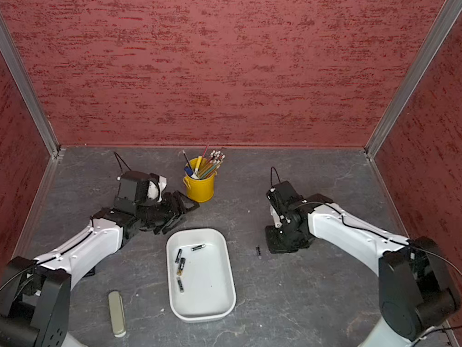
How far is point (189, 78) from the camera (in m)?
1.042
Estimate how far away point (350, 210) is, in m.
1.071
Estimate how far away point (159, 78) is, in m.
1.043
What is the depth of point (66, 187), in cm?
112.3
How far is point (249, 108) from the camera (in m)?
1.131
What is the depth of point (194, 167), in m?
1.051
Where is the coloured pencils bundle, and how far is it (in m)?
(206, 164), 0.985 m
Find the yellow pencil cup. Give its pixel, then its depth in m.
(203, 189), 1.042 m
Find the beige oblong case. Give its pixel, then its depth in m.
(119, 324), 0.810 m
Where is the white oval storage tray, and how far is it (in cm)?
(198, 261), 94.4 cm
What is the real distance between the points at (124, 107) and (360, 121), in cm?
83.1
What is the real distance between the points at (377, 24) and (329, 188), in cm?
50.3
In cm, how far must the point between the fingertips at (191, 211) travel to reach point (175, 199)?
9.4
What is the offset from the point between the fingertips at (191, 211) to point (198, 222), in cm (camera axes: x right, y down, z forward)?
1.7, 5.1, 16.6
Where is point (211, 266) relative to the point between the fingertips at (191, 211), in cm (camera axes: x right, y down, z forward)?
5.3, 15.9, 5.8
